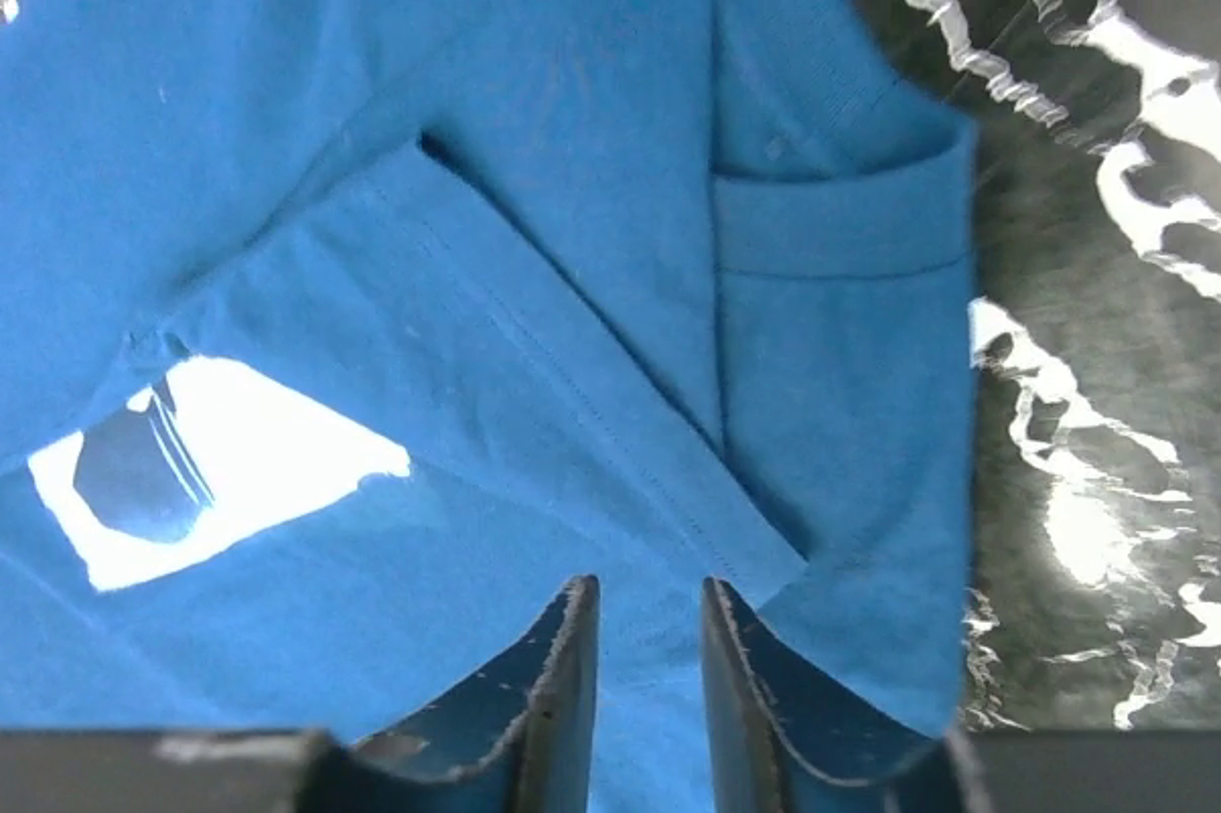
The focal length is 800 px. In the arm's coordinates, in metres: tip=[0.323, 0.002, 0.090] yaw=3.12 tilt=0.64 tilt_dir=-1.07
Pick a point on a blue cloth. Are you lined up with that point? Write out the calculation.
Blue cloth: at (623, 256)
Going straight down, the gripper lands at: (751, 475)
Offset right in the picture ≈ -0.036 m
Offset up in the picture ≈ 0.057 m
Picture right, in the arm's axes = (cos(yaw), sin(yaw)) = (cos(3.12), sin(3.12)) = (-1.000, 0.022)
Picture up, in the arm's axes = (-sin(yaw), cos(yaw)) = (-0.022, -1.000)
Move = offset right × picture right + offset up × picture up = -0.036 × (-1.000, 0.022) + 0.057 × (-0.022, -1.000) = (0.035, -0.058) m
Goal = tip + move = (0.323, 0.002) + (0.035, -0.058) = (0.358, -0.056) m
Length of the move = √(0.035² + (-0.058)²) = 0.068 m
Lined up (within 0.02 m)? 0.068 ≥ 0.02, so no
